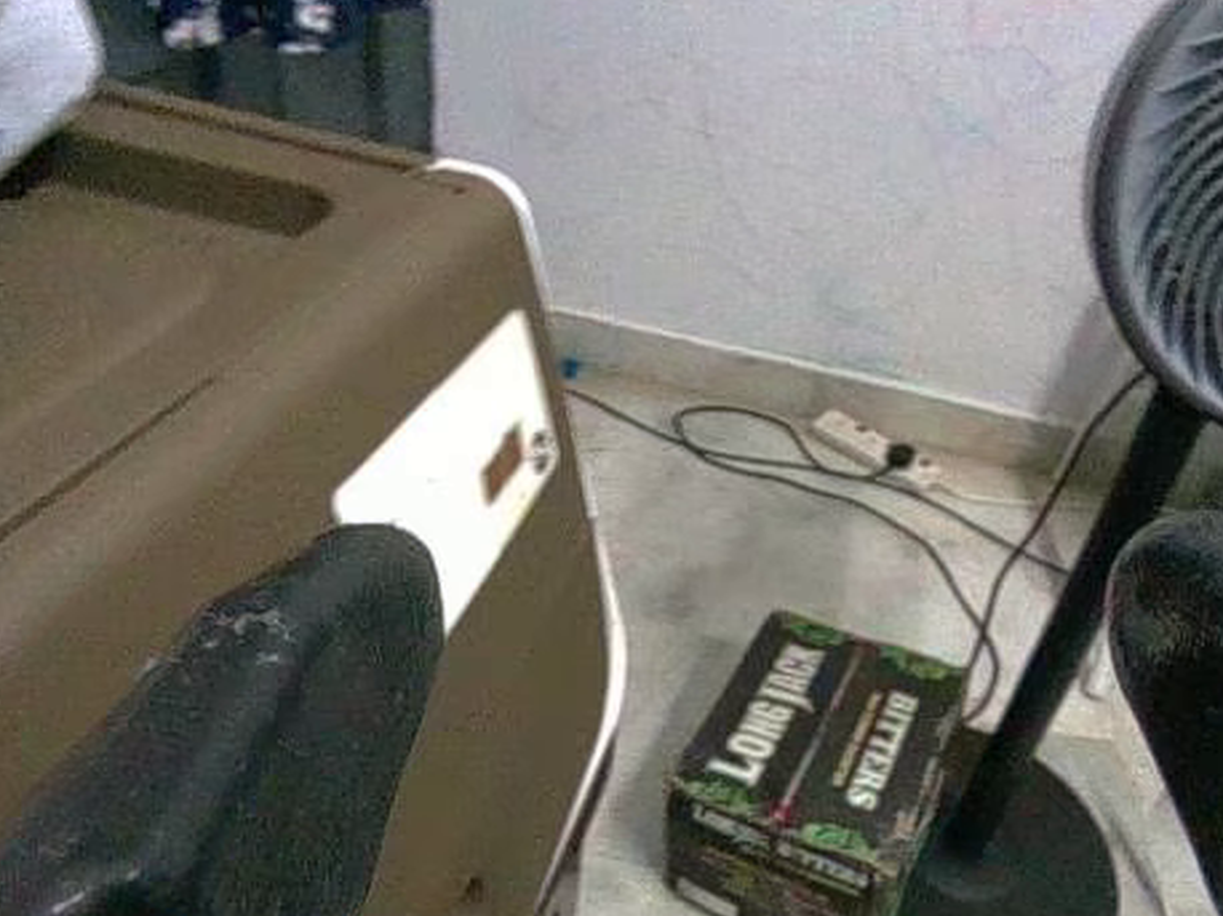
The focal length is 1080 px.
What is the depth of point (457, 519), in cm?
27.4
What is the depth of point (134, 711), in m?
0.065
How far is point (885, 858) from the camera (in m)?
0.815
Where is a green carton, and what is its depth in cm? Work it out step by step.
Position in the image: (813, 743)
Edge pixels: (690, 740), (928, 827)
Apparent size = sqrt((928 - 690)^2 + (827 - 740)^2) = 253 px
Actual size ≈ 20.2 cm
Depth = focal length * actual size / apparent size = 1080 * 20.2 / 253 = 86.2 cm
